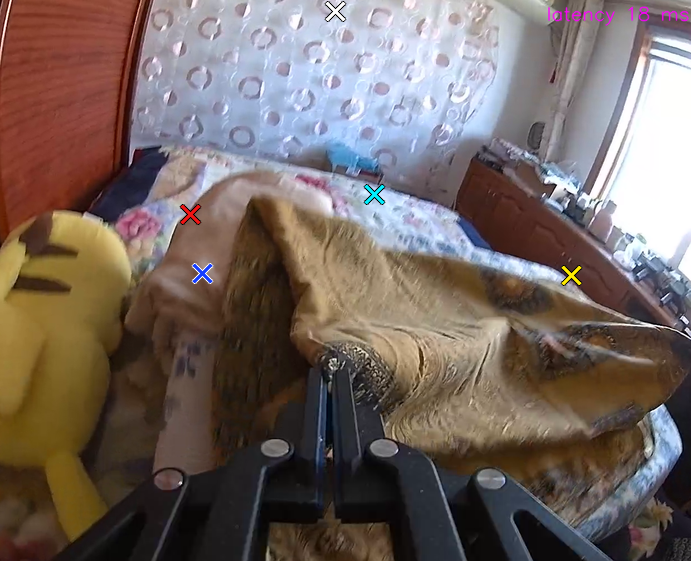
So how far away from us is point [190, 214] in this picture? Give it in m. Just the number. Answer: 0.32
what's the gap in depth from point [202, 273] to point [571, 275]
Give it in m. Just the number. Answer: 1.17
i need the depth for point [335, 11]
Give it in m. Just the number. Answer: 1.49
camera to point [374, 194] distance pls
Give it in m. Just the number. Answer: 1.45
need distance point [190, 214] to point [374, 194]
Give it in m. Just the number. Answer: 1.21
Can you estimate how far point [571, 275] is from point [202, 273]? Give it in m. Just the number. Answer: 1.67
